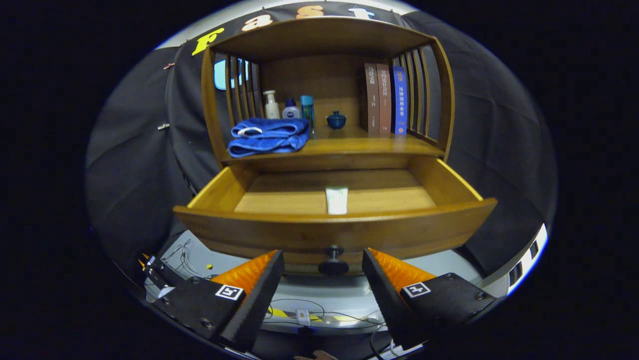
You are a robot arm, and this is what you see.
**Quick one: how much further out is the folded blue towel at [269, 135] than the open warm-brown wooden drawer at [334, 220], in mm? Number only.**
170

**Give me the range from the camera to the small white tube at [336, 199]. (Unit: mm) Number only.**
365

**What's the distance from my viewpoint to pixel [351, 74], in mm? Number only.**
476

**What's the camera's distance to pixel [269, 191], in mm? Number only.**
411

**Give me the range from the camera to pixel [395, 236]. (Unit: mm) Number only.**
170

